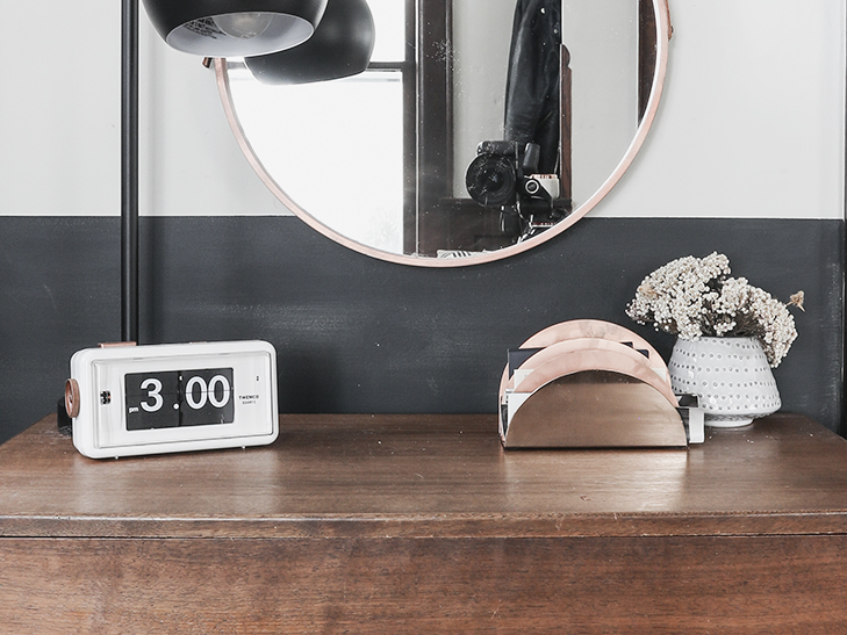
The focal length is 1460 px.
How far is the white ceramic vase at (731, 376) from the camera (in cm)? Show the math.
Edges: (671, 383), (776, 383)
Actual size ≈ 12.9 cm
Size in the image = 776 - 671 = 105 px
Depth = focal length * actual size / size in the image = 1460 * 12.9 / 105 = 179.4 cm
